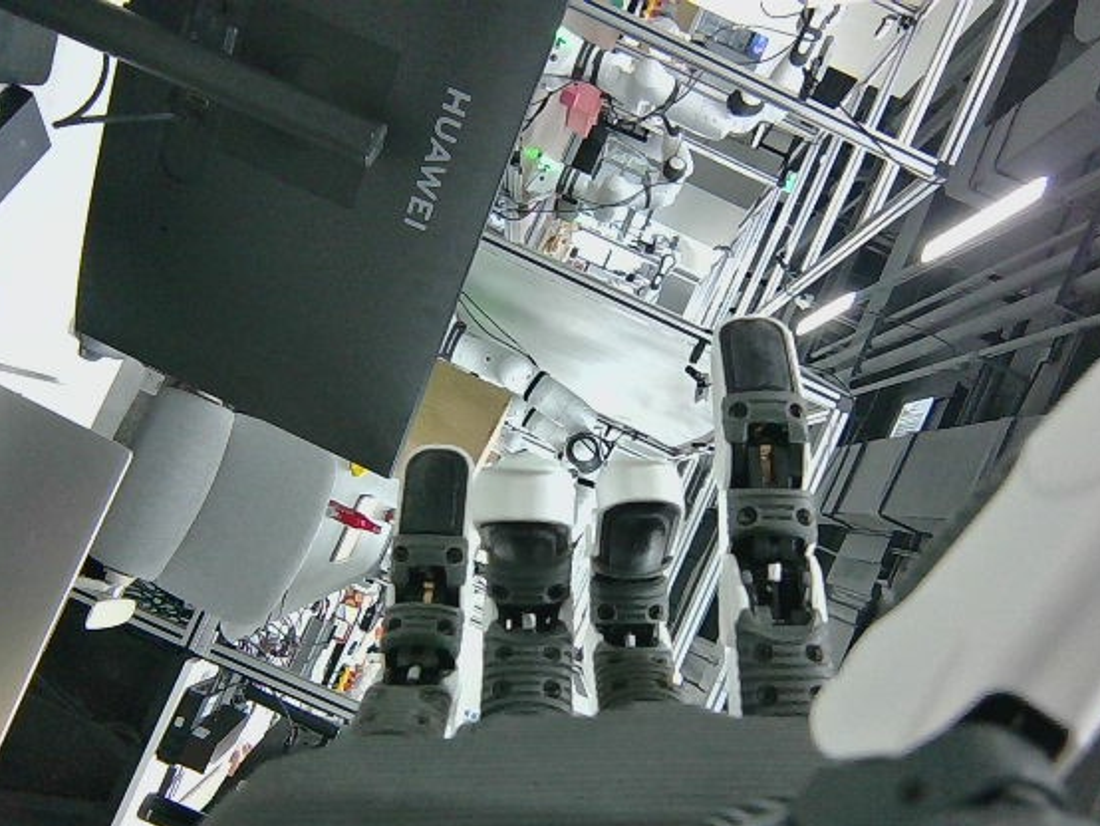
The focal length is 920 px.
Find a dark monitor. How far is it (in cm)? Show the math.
Position in the image: (284, 276)
Edges: (111, 106), (477, 240)
Size in the image = sqrt((477 - 111)^2 + (240 - 106)^2) = 390 px
Actual size ≈ 30.7 cm
Depth = focal length * actual size / size in the image = 920 * 30.7 / 390 = 72.4 cm
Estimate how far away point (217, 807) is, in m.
0.104
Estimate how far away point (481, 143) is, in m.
0.693
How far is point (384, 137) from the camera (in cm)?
70.0
